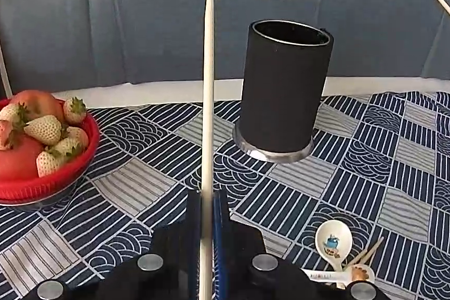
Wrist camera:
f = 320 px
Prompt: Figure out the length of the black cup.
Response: 19.2 cm

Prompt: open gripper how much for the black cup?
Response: 9.8 cm

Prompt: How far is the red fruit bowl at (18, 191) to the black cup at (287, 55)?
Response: 31.4 cm

